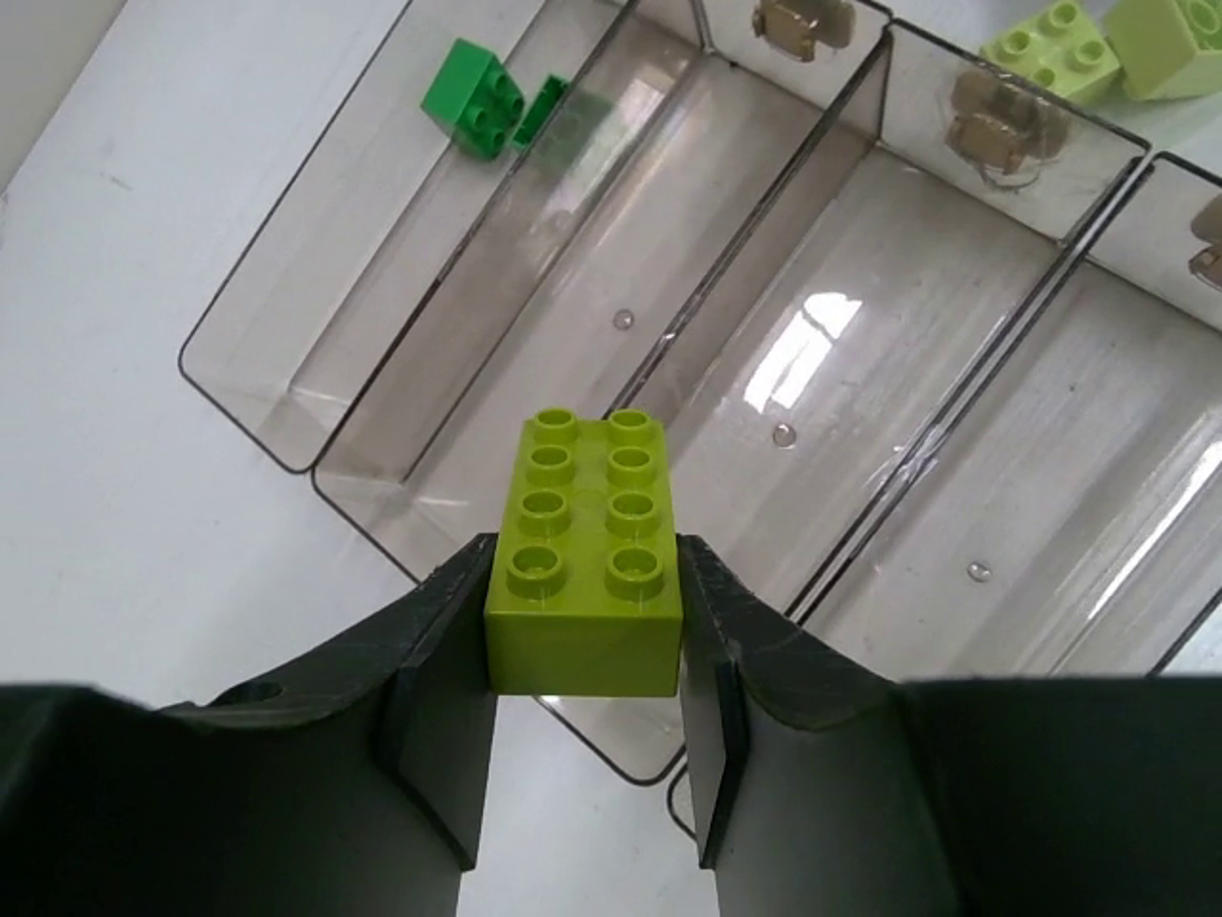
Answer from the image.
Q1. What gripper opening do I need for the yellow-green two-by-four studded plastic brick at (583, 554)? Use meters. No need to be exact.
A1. 0.03 m

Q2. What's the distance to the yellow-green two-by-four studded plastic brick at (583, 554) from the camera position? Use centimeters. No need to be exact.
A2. 13 cm

